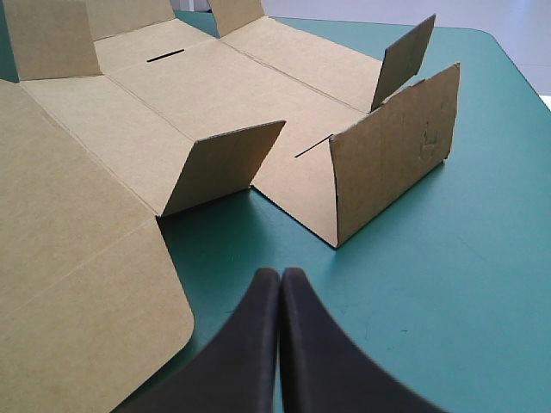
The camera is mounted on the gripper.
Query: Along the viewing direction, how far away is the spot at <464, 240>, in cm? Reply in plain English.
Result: 35.6 centimeters, roughly.
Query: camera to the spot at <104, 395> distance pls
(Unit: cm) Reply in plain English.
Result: 25.0 centimeters.
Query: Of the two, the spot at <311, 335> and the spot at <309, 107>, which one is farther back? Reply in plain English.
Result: The spot at <309, 107> sits farther back.
